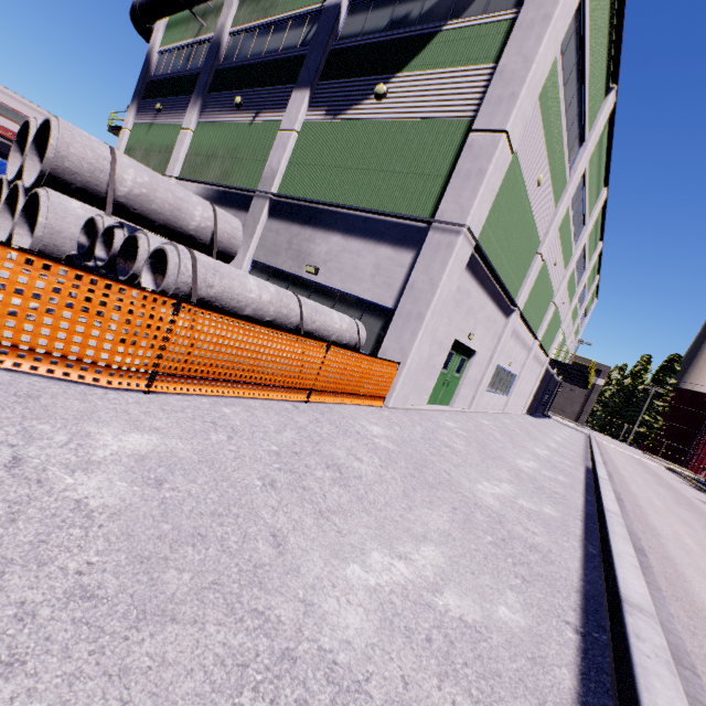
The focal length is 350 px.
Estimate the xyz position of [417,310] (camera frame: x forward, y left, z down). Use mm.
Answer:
(9359, -1711, -1126)

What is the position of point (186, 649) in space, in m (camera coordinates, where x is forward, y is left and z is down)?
(2.04, 0.96, 1.71)

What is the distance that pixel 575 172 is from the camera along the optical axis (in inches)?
595

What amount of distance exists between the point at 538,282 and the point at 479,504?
49.5 ft

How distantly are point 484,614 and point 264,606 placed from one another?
87.1 inches

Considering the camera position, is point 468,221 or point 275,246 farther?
point 275,246

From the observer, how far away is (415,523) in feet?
14.9

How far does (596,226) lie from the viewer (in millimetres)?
24594

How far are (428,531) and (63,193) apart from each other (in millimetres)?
11316

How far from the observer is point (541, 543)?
18.4 ft

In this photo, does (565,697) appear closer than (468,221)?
Yes

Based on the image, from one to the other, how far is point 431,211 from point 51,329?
8.94m

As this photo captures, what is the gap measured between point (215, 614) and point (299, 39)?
1902cm

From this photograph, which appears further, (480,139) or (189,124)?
(189,124)

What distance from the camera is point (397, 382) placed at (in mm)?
9367

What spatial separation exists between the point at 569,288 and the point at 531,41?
20425 mm

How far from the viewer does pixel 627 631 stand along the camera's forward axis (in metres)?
3.19

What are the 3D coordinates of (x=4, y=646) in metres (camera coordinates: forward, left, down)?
(1.73, 1.70, 1.44)

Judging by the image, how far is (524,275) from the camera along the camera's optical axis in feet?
50.4

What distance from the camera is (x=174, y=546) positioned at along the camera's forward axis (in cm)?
262

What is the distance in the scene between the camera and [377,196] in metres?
10.9

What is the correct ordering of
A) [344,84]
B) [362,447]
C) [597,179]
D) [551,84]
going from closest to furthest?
[362,447]
[551,84]
[344,84]
[597,179]

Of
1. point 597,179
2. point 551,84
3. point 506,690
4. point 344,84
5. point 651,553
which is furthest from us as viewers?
point 597,179
